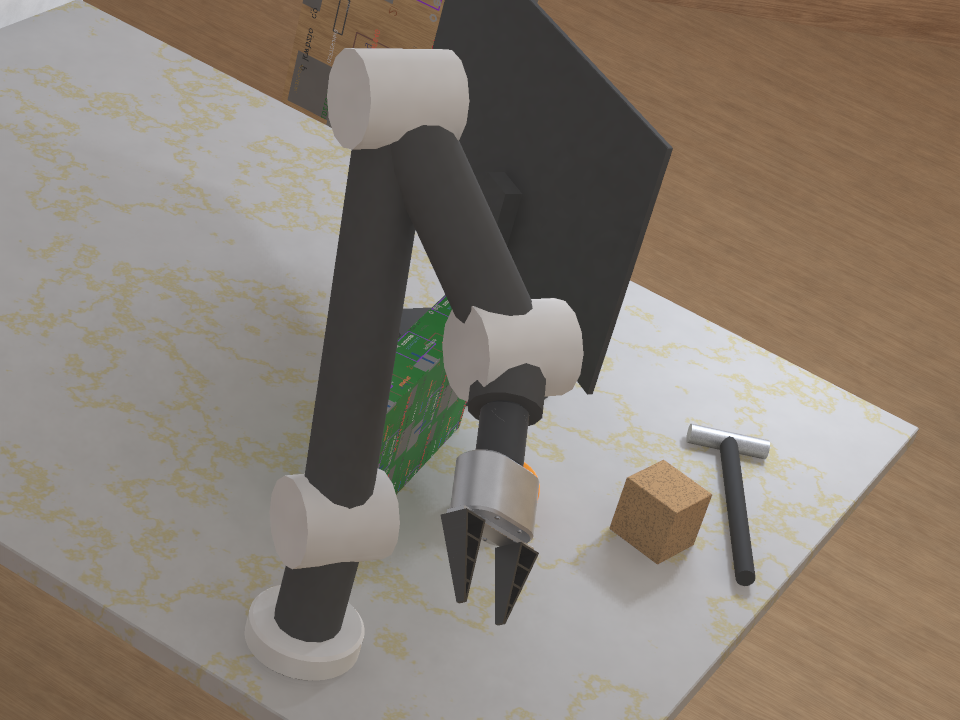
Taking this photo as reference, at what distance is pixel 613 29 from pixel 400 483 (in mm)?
3400

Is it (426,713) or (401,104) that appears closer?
(401,104)

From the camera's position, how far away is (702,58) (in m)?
5.96

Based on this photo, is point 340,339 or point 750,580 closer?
point 340,339

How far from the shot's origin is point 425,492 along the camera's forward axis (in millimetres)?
2796

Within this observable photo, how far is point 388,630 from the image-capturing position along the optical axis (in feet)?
8.40

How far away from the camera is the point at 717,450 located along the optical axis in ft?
9.96

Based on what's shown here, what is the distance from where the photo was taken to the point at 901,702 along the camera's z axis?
12.725 feet

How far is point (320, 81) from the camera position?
177.94 inches

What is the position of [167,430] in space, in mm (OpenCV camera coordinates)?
(-387, 87, 2773)

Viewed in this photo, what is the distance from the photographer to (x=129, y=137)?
3358mm

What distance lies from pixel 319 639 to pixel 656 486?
1.745ft

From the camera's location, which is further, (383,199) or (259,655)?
(259,655)

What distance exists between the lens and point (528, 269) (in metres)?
2.91

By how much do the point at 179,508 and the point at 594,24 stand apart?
3.55m

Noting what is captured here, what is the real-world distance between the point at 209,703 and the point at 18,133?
3.009 ft

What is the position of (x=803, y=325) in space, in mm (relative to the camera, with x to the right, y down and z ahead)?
(707, -75, 4896)

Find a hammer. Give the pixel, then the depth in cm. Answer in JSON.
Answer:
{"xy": [734, 488], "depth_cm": 292.5}
